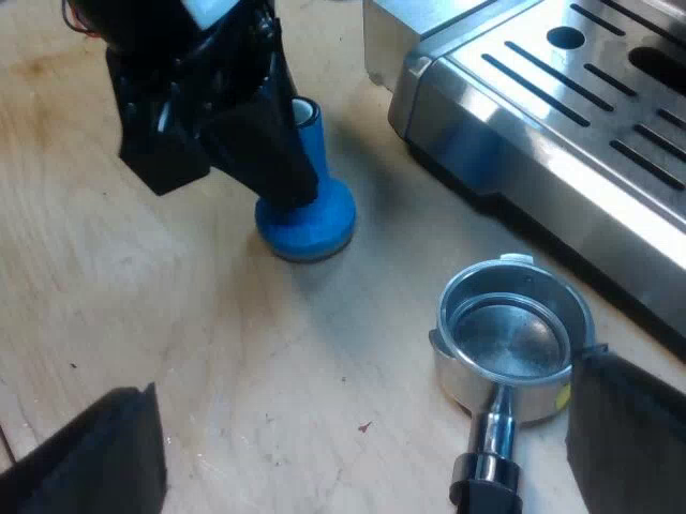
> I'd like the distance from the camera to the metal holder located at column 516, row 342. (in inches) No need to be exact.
approximately 11 inches
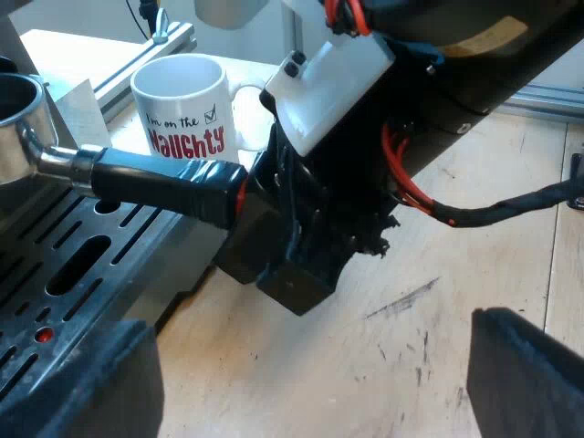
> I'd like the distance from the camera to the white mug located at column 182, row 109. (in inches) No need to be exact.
approximately 18 inches
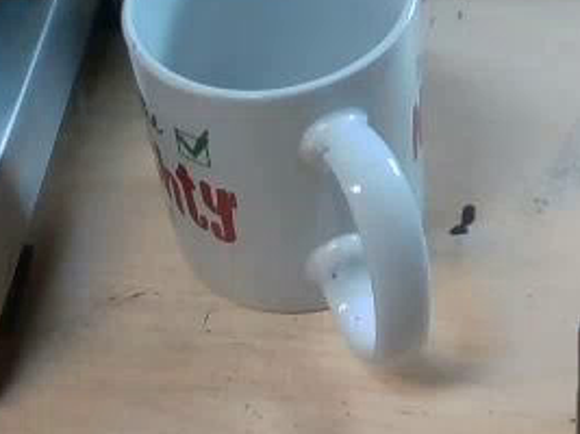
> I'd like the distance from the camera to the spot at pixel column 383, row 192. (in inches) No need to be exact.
approximately 13 inches
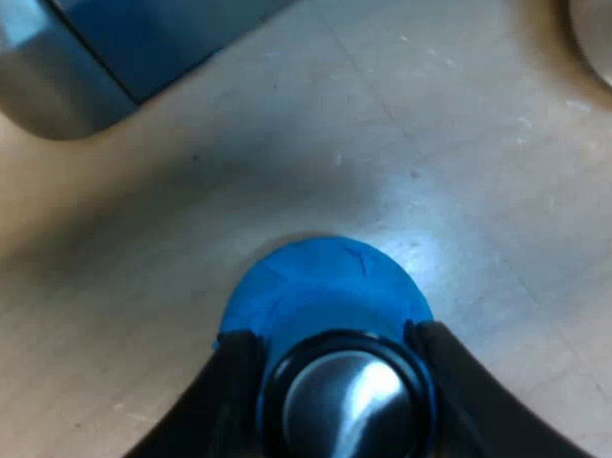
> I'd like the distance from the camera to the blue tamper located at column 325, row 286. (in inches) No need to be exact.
approximately 5 inches
